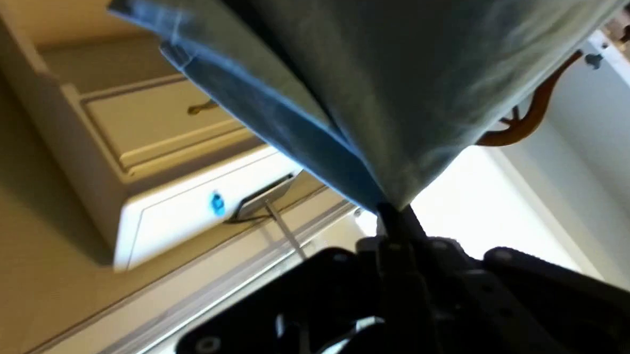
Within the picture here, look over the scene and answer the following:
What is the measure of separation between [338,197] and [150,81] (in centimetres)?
67.6

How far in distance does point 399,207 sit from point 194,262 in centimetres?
86.9

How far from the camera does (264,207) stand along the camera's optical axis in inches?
42.09

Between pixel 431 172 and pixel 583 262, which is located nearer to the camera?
pixel 431 172

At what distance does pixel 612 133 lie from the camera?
1520 mm

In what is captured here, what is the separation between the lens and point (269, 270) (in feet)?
3.334

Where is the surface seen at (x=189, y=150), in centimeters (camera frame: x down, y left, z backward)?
(-4.1, 19.9, -62.7)

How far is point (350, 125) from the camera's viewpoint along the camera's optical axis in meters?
0.154

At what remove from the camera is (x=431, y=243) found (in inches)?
5.01

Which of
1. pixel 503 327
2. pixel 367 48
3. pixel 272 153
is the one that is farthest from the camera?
pixel 272 153

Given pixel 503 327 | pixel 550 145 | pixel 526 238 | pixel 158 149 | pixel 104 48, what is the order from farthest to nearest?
pixel 550 145 > pixel 526 238 > pixel 104 48 > pixel 158 149 > pixel 503 327

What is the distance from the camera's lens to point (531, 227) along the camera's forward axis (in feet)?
4.858

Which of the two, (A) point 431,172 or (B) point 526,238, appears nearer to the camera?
(A) point 431,172

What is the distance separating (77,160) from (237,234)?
0.418 metres

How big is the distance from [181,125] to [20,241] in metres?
0.458

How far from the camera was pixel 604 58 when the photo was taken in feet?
3.838

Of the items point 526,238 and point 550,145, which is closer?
point 526,238

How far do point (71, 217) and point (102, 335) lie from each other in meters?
0.261

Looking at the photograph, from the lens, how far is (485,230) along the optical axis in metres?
1.405

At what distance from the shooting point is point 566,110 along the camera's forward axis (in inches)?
64.88

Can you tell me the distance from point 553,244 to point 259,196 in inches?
47.53

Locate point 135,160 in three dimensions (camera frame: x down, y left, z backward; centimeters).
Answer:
(-2.4, 26.4, -58.2)

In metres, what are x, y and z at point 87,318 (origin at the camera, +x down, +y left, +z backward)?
(0.282, 0.454, -0.793)
